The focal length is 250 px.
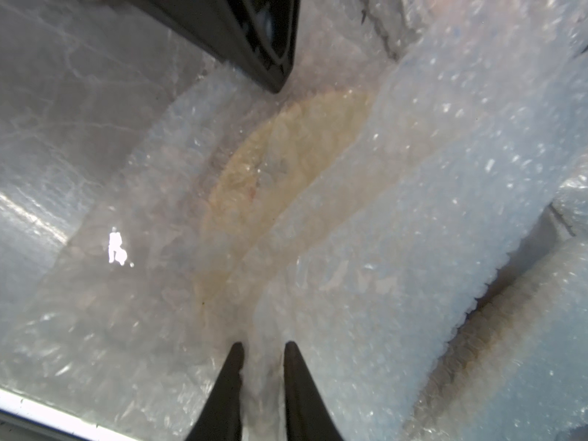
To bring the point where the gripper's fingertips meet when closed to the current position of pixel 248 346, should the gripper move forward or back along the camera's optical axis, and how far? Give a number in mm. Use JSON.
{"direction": "forward", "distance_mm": 38}

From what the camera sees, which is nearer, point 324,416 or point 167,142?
point 324,416

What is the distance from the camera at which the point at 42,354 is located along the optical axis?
9.6 centimetres

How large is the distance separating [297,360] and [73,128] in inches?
4.66

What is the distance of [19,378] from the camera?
0.307ft

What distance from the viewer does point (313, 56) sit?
0.119 m

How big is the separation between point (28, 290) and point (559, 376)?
30.1 centimetres

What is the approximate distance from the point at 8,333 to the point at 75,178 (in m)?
0.066

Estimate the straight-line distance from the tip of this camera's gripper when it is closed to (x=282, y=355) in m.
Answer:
0.008

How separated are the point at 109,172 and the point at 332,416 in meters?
0.180

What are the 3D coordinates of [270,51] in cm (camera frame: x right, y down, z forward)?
(-0.9, -6.0, 9.3)

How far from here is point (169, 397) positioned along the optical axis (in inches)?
4.82

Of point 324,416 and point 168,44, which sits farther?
point 168,44

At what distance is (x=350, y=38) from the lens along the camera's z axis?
123 millimetres

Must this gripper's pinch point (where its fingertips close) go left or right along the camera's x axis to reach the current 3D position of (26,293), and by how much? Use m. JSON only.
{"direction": "left", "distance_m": 0.100}

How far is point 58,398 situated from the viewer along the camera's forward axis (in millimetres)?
101

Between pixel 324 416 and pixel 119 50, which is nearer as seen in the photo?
pixel 324 416

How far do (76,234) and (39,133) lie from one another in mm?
39

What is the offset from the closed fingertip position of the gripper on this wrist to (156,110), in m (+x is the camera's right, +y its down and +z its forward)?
(-0.049, -0.093, 0.004)

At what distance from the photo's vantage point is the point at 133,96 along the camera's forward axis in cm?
9.6

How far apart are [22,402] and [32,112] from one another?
0.115 m

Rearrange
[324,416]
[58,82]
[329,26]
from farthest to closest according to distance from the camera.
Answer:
[329,26] → [58,82] → [324,416]

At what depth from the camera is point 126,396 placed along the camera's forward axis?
11.3 centimetres

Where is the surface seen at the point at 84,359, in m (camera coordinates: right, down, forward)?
(-0.095, 0.059, 0.103)

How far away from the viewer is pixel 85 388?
0.105 m

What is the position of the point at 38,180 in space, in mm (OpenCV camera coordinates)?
(-101, -15, 86)

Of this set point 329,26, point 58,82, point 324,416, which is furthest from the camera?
point 329,26
